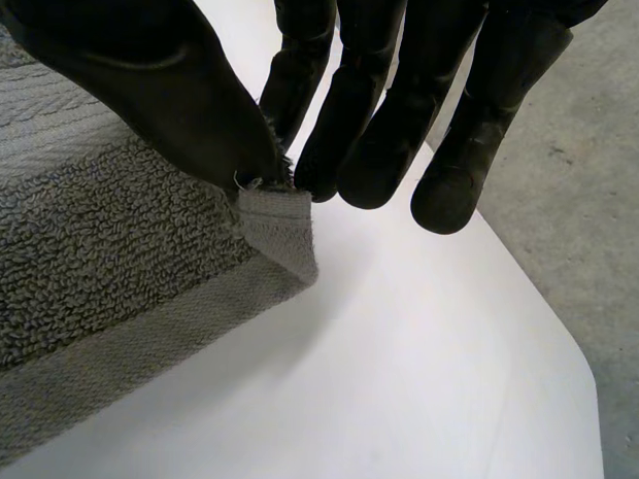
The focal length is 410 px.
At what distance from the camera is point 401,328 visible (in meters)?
0.26

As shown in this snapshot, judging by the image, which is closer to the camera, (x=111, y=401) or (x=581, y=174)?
(x=111, y=401)

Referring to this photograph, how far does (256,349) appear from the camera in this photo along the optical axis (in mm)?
176

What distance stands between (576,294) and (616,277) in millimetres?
44

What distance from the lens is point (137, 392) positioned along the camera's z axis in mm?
136

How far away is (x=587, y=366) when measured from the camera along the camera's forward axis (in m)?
0.48

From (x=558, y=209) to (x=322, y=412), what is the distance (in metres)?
0.41

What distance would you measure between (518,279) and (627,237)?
0.12m

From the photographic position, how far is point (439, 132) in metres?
0.50

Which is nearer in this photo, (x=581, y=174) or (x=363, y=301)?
(x=363, y=301)

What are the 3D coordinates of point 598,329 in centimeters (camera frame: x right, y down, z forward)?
(32.8, 10.5, 47.9)

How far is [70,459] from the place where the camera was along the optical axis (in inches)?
4.54

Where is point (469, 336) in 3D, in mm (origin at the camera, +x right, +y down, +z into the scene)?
(113, 73, 309)

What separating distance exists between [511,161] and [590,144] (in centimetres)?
7.7

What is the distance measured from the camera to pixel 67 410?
121 millimetres

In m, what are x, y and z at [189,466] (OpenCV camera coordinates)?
(-0.043, 0.075, 0.135)

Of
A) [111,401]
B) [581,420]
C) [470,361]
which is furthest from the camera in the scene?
[581,420]

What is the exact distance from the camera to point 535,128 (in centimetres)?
45.2

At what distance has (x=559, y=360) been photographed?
1.377 feet

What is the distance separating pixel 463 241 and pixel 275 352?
28.3 cm

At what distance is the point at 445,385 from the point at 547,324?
10.47 inches

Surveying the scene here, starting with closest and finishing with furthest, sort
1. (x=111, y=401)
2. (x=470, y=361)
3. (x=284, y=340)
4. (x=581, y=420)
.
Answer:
(x=111, y=401)
(x=284, y=340)
(x=470, y=361)
(x=581, y=420)

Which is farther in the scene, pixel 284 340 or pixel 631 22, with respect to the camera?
pixel 631 22
